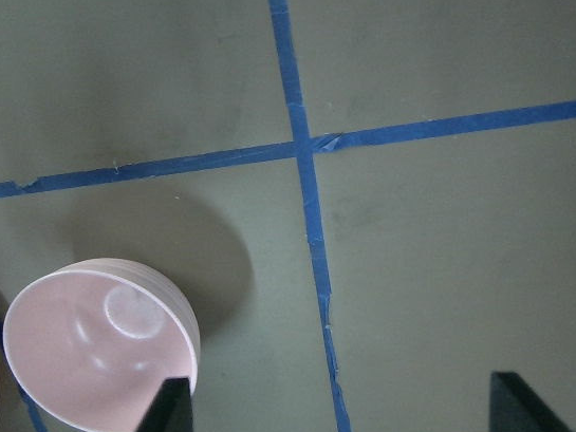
straight-line distance the surface at (375, 273) to the surface at (24, 279) (cm): 24
straight-line distance the surface at (374, 364) to the surface at (274, 341) (cm): 7
straight-line distance the surface at (503, 125) to the surface at (381, 22) (cm): 9
the surface at (274, 341) compared to the surface at (54, 98), nearer: surface at (54, 98)
depth difference (the surface at (375, 273) farther than the surface at (503, 125)) (cm): 4
